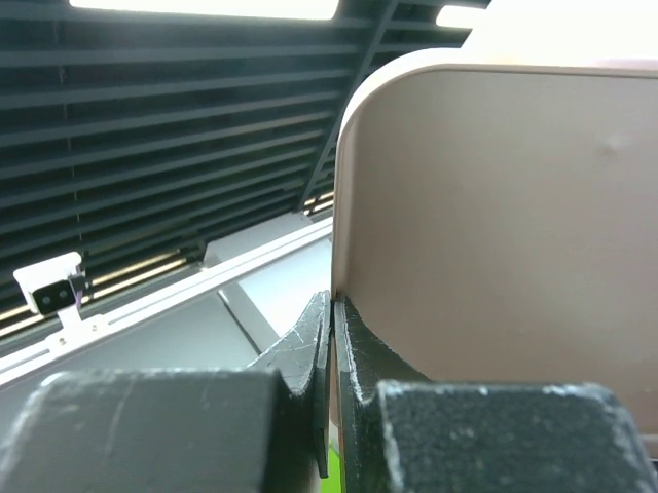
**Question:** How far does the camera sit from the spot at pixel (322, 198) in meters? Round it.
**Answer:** 3.1 metres

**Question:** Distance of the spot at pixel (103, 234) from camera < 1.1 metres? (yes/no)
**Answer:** no

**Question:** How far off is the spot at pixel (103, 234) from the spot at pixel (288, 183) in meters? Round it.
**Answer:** 1.1 metres

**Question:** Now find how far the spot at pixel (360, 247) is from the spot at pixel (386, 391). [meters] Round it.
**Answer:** 0.1 metres

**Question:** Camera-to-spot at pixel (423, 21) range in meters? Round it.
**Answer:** 2.3 metres

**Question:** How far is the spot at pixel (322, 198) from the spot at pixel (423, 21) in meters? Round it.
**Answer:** 1.4 metres

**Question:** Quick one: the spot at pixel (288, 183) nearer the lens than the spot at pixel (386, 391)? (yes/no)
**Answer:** no

